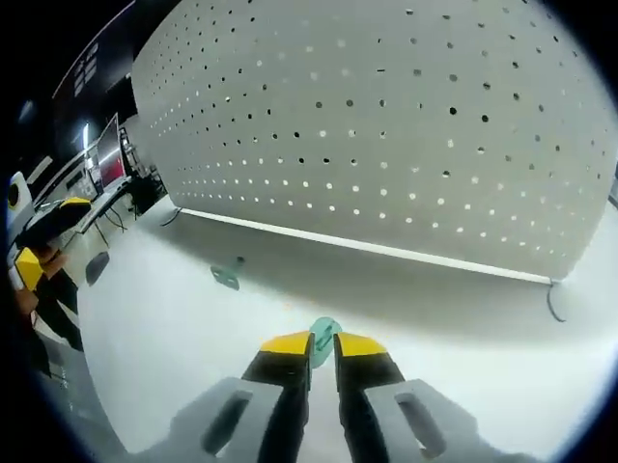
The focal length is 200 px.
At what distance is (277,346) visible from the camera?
8.1cm

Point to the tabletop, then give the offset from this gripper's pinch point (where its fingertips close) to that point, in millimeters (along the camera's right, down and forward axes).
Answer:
(194, 317), offset (-148, 33, 51)

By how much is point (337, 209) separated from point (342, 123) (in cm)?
8.7

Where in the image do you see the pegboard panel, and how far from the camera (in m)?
(387, 126), 0.132 m

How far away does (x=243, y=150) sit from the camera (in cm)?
20.2

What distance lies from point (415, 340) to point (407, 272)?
2.87 inches

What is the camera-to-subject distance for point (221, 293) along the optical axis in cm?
20.1

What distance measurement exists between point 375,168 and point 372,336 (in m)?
0.139

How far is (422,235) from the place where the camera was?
181 millimetres

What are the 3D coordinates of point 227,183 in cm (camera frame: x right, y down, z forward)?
(-12.6, -7.2, 25.0)

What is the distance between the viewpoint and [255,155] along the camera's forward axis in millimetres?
201

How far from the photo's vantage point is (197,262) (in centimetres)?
24.5

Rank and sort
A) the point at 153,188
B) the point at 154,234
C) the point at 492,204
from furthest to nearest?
the point at 153,188 → the point at 154,234 → the point at 492,204

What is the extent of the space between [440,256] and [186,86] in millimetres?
361

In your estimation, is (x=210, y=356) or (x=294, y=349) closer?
(x=294, y=349)

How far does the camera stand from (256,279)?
212mm

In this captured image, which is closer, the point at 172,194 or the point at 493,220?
the point at 493,220

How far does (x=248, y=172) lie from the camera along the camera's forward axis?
0.724 feet

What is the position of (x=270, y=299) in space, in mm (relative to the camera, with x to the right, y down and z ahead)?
(-49, 62, 190)
